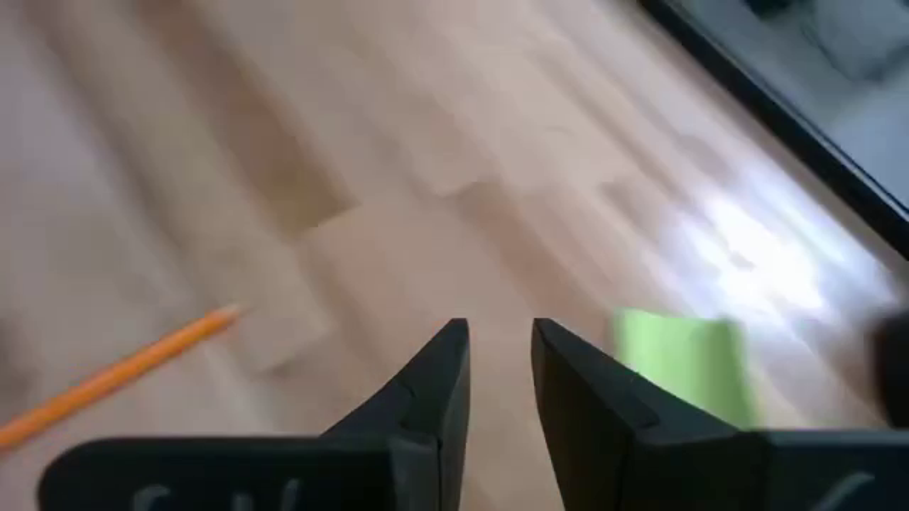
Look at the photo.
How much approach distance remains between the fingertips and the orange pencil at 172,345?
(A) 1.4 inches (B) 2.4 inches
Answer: B
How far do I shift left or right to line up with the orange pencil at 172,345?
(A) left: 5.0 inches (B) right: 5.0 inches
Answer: A
